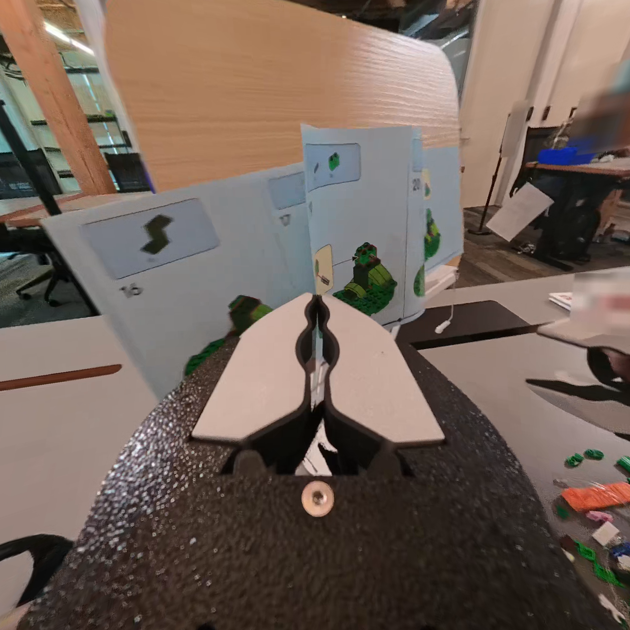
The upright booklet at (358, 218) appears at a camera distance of 14.5 cm.
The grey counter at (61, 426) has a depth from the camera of 30.1 cm.
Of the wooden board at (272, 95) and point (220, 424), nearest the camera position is point (220, 424).
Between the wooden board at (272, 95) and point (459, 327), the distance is 47.1 cm.
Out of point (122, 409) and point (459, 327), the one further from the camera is point (459, 327).
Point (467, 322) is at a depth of 50.3 cm.
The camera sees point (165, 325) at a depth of 14.1 cm.
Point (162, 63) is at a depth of 12.1 cm.
